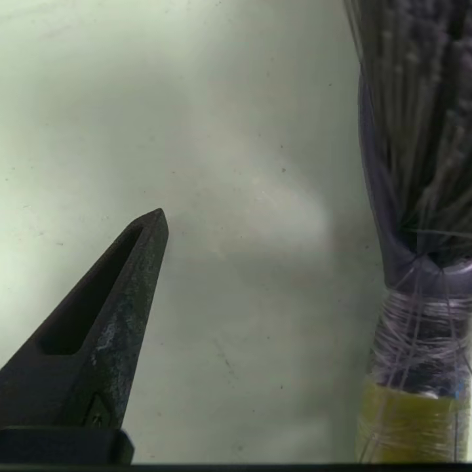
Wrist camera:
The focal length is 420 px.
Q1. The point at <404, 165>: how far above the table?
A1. about 27 millimeters

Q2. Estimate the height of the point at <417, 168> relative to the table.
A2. about 28 millimeters

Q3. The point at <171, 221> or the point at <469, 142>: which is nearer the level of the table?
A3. the point at <171, 221>

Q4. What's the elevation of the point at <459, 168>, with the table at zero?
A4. about 31 millimeters

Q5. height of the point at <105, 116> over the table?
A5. about 0 millimeters

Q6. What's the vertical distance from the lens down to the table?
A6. about 128 millimeters

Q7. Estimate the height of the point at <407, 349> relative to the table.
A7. about 26 millimeters

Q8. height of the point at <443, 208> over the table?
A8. about 28 millimeters

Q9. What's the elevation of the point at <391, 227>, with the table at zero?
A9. about 24 millimeters

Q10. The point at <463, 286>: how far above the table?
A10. about 28 millimeters

